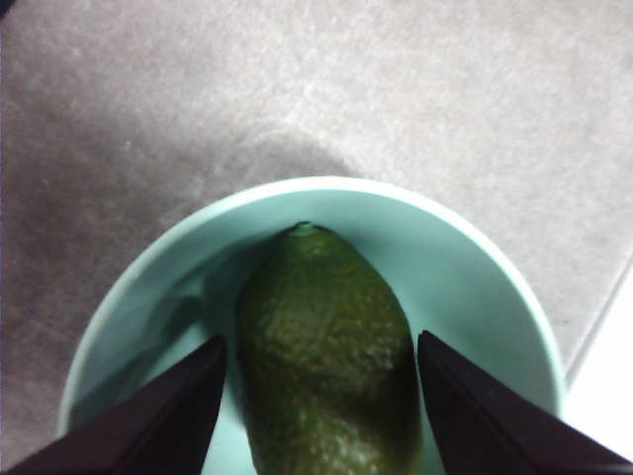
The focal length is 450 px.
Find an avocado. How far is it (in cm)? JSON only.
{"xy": [326, 357], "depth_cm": 9.8}
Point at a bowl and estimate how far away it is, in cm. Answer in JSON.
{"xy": [149, 298], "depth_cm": 11.1}
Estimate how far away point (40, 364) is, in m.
0.148
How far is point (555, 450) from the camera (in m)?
0.070
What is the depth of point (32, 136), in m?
0.151
